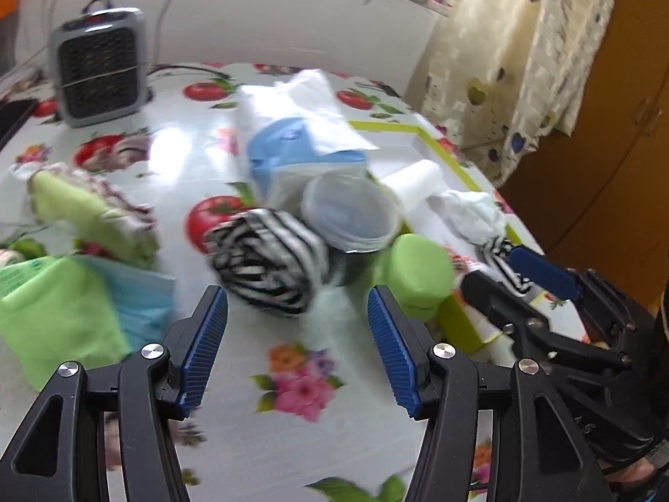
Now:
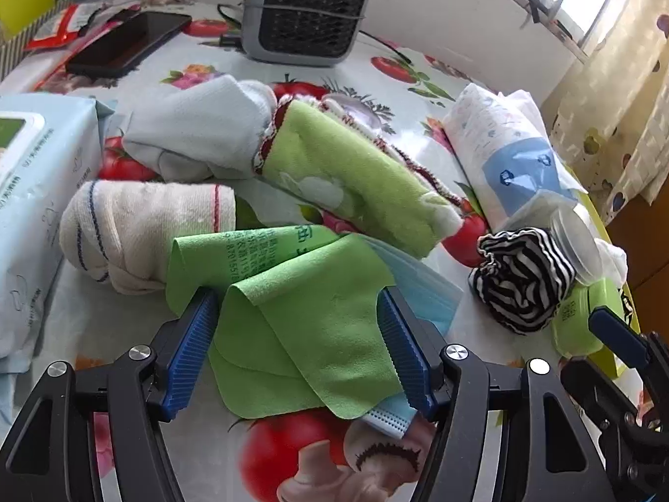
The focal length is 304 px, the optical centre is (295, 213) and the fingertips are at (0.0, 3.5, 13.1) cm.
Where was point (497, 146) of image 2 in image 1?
[251, 138]
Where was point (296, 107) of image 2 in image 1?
[38, 176]
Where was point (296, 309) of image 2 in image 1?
[38, 313]
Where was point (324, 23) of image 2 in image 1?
[110, 82]
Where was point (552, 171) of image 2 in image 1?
[302, 143]
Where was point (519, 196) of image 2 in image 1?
[266, 179]
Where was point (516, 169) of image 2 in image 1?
[264, 154]
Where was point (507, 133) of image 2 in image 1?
[258, 123]
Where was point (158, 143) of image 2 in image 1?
out of view
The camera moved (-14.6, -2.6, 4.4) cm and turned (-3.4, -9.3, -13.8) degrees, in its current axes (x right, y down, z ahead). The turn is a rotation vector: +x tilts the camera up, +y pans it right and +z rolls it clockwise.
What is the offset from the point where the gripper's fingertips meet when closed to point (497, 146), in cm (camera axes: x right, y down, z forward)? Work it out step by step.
Same point in image 1: (251, 138)
Lens distortion: too large to triangulate
Depth: about 20.6 cm
Right of the camera: about 16.7 cm
Down from the camera: about -5.5 cm
Offset = (right, down, depth) - fingertips = (16.7, -5.5, 20.6) - (0.0, 3.5, 13.1) = (16.7, -9.0, 7.5) cm
Between the fingers? no
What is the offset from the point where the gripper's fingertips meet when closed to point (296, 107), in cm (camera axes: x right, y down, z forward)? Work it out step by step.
Same point in image 1: (38, 176)
Lens distortion: too large to triangulate
Depth: about 13.9 cm
Right of the camera: about 0.1 cm
Down from the camera: about -5.1 cm
Offset = (right, down, depth) - fingertips = (0.1, -5.1, 13.9) - (0.0, 3.5, 13.1) = (0.1, -8.6, 0.8) cm
Between the fingers? no
